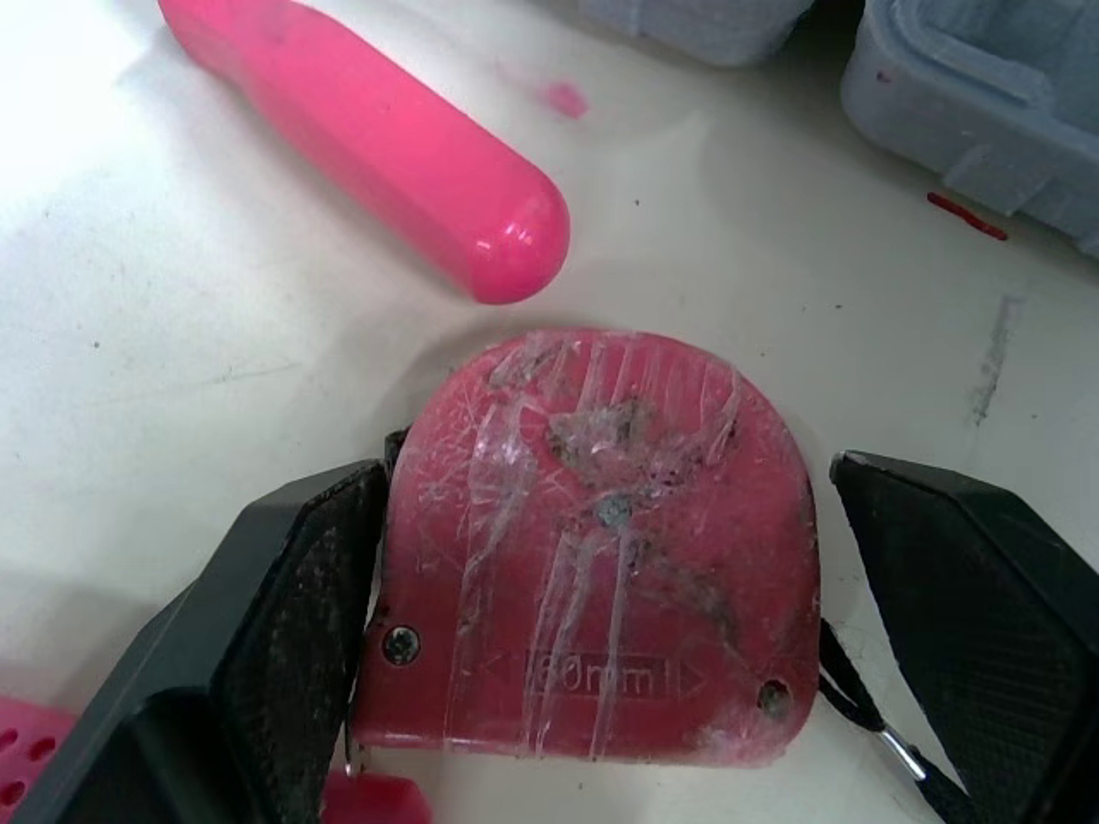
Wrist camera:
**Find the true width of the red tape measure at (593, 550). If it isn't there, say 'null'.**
approximately 5.4 centimetres

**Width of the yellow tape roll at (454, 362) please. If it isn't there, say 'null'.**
null

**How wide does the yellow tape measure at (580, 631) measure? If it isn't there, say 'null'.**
null

